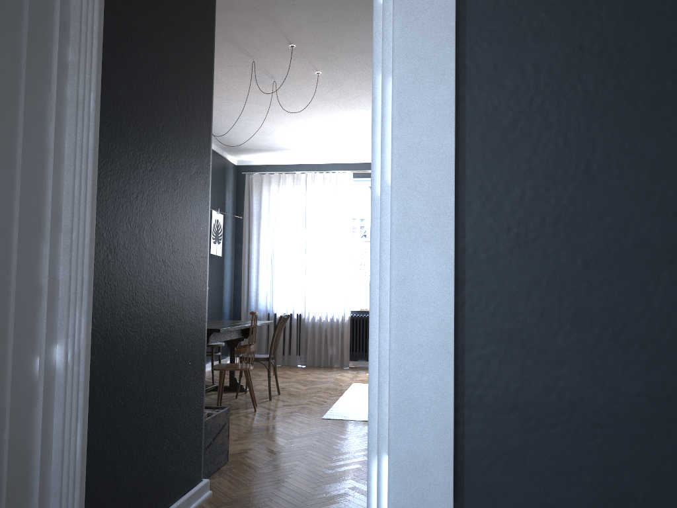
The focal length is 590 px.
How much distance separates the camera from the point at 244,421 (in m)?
4.65

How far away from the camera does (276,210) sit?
8504 mm

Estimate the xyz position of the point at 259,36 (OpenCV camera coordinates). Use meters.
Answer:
(-0.61, -1.76, 4.55)

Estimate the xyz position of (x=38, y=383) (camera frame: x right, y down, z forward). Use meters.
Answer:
(-0.88, 0.35, 1.71)

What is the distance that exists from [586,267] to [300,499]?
2.52 metres

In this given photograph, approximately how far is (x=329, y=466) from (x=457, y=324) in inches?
117

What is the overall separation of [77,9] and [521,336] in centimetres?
176

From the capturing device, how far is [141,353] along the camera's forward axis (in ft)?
7.49

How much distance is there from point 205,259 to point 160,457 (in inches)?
37.8

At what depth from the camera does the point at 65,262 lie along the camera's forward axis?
5.84 ft

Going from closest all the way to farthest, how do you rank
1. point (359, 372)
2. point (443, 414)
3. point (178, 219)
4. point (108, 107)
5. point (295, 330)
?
point (443, 414) → point (108, 107) → point (178, 219) → point (359, 372) → point (295, 330)

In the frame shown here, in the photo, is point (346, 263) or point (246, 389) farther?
point (346, 263)

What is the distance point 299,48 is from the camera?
15.6ft

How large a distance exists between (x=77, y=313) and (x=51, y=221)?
0.29 meters

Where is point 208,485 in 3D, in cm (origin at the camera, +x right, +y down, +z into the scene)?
(-65, 111, 292)

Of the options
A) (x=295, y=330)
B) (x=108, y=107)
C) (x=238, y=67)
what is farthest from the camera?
(x=295, y=330)

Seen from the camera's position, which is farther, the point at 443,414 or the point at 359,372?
the point at 359,372

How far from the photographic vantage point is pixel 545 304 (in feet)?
2.26

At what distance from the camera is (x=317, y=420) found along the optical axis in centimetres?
472

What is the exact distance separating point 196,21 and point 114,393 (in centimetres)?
177

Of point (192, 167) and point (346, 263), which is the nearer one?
point (192, 167)

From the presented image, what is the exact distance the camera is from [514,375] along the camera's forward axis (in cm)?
69

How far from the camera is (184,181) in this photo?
267 centimetres
